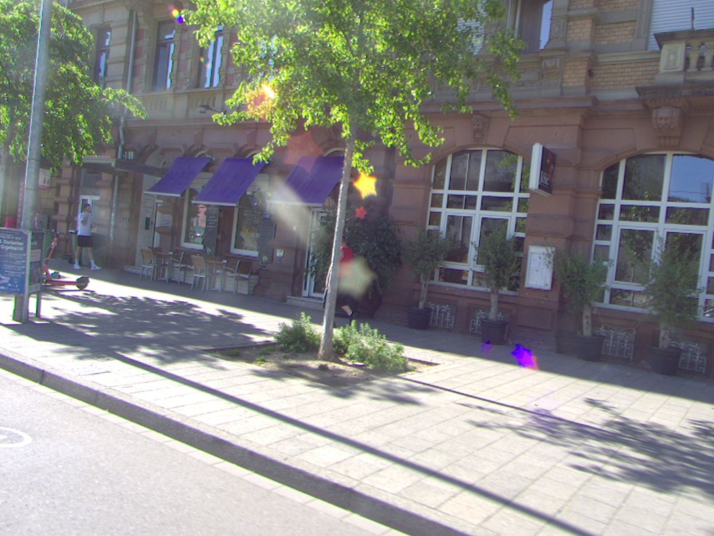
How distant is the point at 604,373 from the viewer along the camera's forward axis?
8749 mm

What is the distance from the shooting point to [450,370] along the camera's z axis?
25.8 ft

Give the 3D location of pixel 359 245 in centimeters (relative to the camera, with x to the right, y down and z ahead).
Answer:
(7, -45, 1216)

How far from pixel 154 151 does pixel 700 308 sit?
1621 cm

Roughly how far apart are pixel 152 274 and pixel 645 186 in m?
13.6

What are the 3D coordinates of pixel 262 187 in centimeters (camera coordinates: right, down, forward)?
(-254, -210, 1626)

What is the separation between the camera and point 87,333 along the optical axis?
8383mm

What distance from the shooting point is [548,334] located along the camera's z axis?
10.6 m

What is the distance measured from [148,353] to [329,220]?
5.85m

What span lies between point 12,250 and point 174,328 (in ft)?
7.77

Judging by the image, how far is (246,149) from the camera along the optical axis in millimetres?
16450

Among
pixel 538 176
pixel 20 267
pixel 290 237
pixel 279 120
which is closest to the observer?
pixel 279 120

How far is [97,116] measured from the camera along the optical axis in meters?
13.4

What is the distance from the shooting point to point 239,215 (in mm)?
16782

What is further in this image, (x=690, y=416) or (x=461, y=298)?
(x=461, y=298)

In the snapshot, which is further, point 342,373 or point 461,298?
point 461,298

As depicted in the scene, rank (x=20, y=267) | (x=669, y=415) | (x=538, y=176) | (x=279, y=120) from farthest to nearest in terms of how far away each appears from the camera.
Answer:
(x=538, y=176)
(x=20, y=267)
(x=279, y=120)
(x=669, y=415)

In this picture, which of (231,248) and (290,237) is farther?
(231,248)

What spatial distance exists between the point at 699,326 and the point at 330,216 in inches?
288

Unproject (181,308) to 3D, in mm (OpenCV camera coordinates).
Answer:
(-3425, 783, 11907)

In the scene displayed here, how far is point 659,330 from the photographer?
31.8 feet

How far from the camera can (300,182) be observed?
13.8m

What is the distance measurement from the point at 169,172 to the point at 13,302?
761cm
